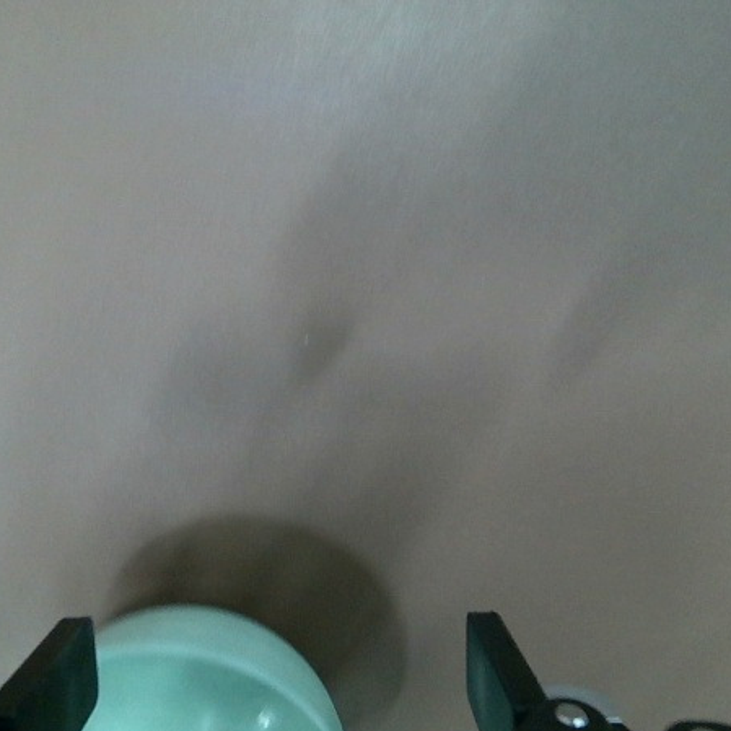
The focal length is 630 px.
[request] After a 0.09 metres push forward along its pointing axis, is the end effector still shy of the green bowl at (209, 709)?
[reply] No.
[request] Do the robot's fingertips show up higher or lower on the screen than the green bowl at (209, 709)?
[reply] The robot's fingertips are higher in the photo.
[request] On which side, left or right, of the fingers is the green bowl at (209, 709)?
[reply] For alignment with the green bowl at (209, 709), the direction of travel is left.
